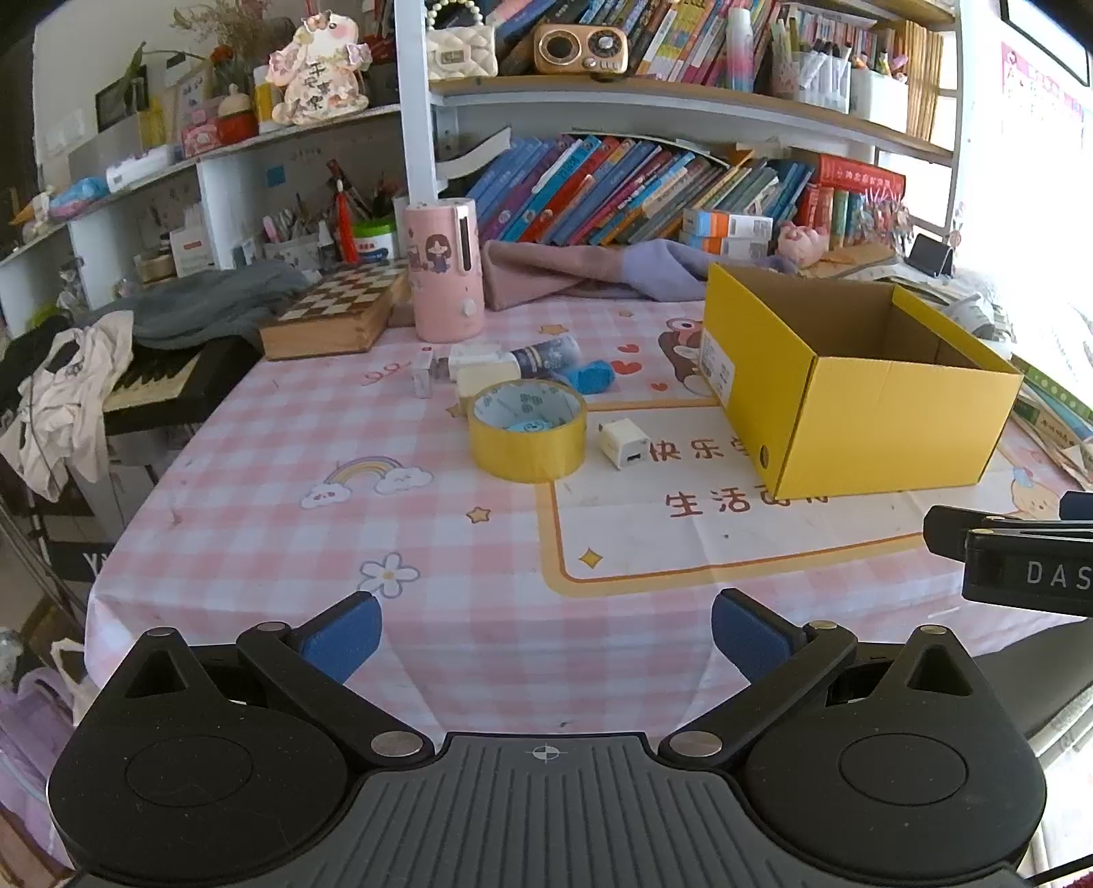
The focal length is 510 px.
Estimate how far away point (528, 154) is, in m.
0.693
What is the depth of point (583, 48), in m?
0.538
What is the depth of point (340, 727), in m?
0.062
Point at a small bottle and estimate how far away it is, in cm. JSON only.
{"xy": [745, 72], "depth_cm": 57.0}
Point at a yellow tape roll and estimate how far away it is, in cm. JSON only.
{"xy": [525, 458], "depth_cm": 36.1}
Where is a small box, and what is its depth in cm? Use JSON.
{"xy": [848, 386], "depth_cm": 28.4}
